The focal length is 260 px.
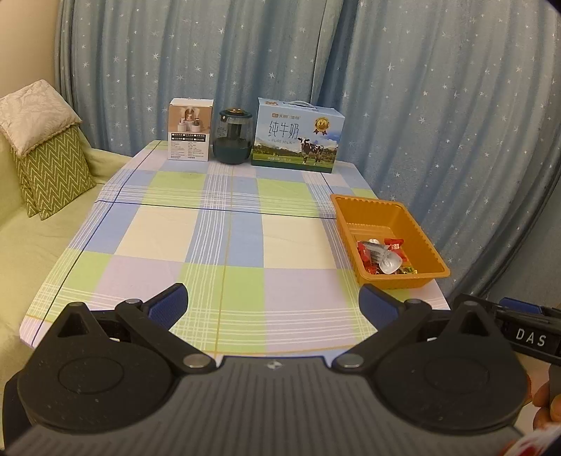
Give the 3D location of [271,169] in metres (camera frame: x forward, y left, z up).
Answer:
(0.821, 0.009, 0.169)

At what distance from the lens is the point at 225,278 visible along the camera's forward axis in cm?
44.5

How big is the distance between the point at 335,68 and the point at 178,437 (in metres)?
1.075

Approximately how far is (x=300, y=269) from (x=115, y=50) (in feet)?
4.441

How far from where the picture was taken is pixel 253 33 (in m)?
0.819

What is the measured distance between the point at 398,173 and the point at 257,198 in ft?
2.208

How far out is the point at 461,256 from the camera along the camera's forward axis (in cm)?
106.8

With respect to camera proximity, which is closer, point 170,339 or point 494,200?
point 170,339

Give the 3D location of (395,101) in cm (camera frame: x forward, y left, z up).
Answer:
(85.0, -46.6, 46.5)

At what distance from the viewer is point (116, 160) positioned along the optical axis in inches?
45.29

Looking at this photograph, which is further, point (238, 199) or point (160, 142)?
point (160, 142)

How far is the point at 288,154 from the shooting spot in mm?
816

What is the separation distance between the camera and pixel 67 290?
1.116ft

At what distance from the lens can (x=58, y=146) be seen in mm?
897

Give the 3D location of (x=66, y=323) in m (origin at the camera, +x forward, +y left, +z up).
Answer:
(0.066, 0.073, -0.036)

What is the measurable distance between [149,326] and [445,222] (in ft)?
4.494

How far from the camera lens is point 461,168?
947mm

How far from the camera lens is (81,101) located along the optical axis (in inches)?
42.68

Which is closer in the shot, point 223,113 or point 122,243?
point 122,243

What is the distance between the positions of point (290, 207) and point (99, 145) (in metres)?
1.310

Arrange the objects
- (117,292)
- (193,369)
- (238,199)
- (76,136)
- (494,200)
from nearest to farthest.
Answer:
1. (193,369)
2. (117,292)
3. (238,199)
4. (494,200)
5. (76,136)

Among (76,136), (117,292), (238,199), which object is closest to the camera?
(117,292)

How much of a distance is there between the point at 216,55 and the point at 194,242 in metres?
0.818
